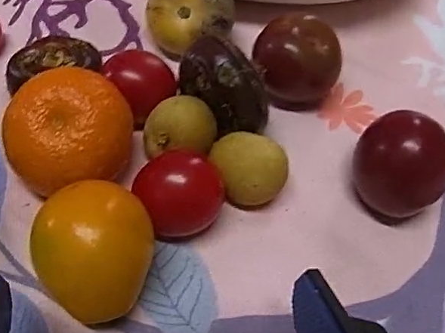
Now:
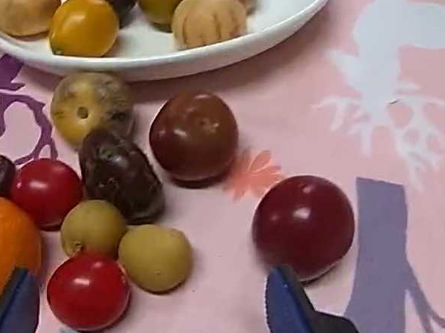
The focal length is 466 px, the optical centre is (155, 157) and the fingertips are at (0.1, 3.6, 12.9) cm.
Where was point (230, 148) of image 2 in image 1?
[333, 75]
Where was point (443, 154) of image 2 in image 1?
out of view
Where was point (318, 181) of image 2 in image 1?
[426, 118]
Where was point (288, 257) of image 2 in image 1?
[389, 188]
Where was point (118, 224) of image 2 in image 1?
[211, 129]
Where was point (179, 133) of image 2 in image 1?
[289, 47]
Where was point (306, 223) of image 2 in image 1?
[415, 154]
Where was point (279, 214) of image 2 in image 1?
[387, 143]
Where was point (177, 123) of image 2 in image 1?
[288, 38]
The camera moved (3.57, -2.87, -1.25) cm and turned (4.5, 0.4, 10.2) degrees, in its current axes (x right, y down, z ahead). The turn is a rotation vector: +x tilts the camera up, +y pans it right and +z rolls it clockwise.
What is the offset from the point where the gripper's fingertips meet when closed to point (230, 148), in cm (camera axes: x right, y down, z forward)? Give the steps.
In image 1: (333, 75)
Lens distortion: too large to triangulate
Depth by eye ≈ 19.9 cm
Right of the camera = (x − centre x) × depth ÷ focal length = (230 − 155) × 19.9 ÷ 466 = 3.2 cm
Down from the camera = (y − centre y) × depth ÷ focal length = (148 − 157) × 19.9 ÷ 466 = -0.4 cm
Offset = (right, down, depth) − fingertips = (3.2, -0.4, 19.9) − (0.1, 3.6, 12.9) = (3.1, -4.0, 7.0) cm
If I closed now, would that point be between the fingertips? no
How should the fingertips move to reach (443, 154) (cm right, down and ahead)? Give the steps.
In image 1: out of view, so can't triangulate
Depth by eye ≈ 19.9 cm
Right of the camera ≈ 14.3 cm
Down from the camera ≈ -0.2 cm
Offset = (right, down, depth) − fingertips = (14.3, -0.2, 19.9) − (0.1, 3.6, 12.9) = (14.2, -3.8, 7.0) cm
If I closed now, would that point be between the fingertips? no
